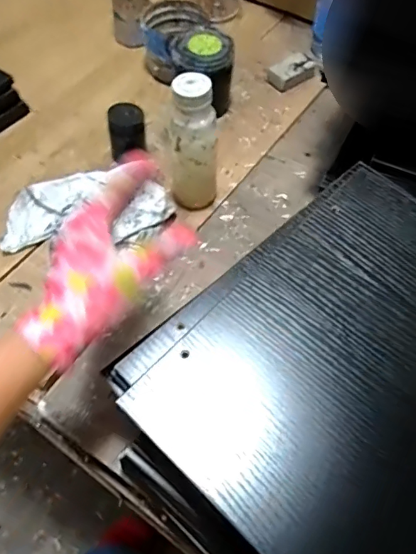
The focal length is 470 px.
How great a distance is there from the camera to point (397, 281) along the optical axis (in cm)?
39.4

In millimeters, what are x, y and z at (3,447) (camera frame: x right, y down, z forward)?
(-521, 434, 1195)

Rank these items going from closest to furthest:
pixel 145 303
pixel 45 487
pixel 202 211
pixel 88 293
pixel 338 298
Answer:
pixel 88 293 < pixel 338 298 < pixel 145 303 < pixel 202 211 < pixel 45 487

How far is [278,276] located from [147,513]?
0.273 m

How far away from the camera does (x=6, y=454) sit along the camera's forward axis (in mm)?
1192

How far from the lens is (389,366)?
0.356 metres

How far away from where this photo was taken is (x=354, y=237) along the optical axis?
0.412 metres

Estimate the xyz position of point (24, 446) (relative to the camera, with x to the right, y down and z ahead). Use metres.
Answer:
(-0.472, 0.437, 1.208)

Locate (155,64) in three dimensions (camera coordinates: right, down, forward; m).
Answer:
(-0.079, -0.324, 0.713)

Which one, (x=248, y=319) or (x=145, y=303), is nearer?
(x=248, y=319)

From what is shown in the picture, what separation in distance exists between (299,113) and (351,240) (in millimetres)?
360

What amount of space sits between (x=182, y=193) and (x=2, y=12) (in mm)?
562

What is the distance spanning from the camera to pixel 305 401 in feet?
1.136

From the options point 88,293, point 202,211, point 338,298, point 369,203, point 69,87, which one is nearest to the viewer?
point 88,293

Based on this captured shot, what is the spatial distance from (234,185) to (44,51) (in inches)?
17.03

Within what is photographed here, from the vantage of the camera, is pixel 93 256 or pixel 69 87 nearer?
pixel 93 256

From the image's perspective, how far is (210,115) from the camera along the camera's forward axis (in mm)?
504

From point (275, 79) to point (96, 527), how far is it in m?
1.043

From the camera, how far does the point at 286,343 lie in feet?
1.188

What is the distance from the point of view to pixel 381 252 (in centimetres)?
40.6

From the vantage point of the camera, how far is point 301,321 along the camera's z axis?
371mm

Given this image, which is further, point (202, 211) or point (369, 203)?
point (202, 211)

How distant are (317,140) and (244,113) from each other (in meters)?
0.114
